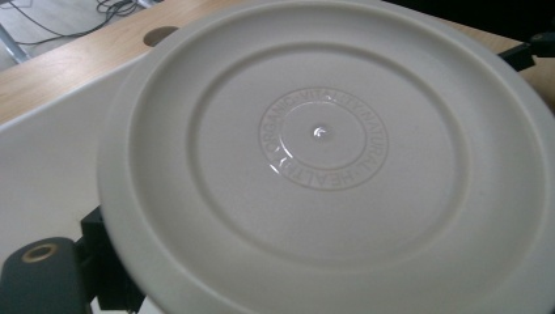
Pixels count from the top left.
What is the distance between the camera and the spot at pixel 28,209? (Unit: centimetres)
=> approximately 15.4 centimetres
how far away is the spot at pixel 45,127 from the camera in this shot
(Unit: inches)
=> approximately 5.6 inches
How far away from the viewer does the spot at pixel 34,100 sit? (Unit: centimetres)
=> approximately 28.7 centimetres
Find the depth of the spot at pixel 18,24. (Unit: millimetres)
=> approximately 1576 millimetres
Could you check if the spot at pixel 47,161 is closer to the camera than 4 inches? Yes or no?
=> no
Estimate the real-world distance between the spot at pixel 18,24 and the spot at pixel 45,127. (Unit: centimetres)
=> approximately 208.4 centimetres
